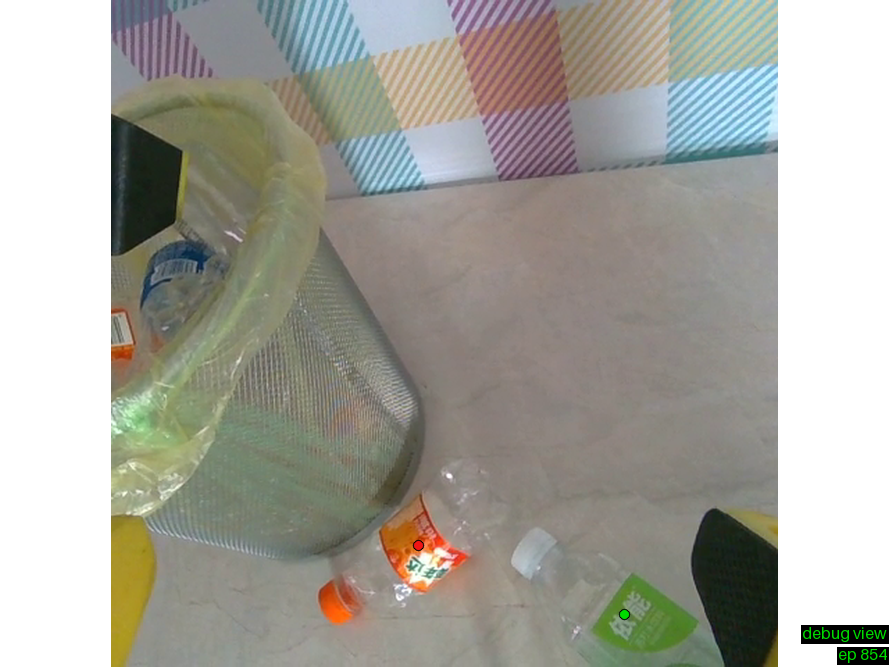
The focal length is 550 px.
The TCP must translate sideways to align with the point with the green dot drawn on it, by twelve centimetres to the right.
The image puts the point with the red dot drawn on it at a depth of thirty-seven centimetres.
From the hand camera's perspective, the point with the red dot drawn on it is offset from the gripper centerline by twenty-two centimetres down.
